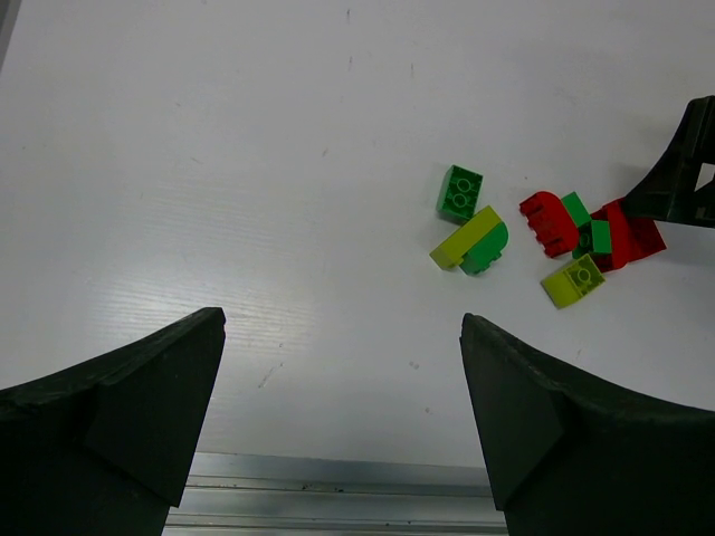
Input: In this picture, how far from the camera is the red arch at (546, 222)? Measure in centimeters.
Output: 41.1
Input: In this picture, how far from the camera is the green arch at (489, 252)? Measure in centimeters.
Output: 38.8
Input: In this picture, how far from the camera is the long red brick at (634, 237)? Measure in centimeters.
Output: 42.5
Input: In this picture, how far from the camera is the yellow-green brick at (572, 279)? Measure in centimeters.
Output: 41.3
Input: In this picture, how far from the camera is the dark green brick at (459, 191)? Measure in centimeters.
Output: 40.8
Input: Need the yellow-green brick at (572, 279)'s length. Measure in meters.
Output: 0.053
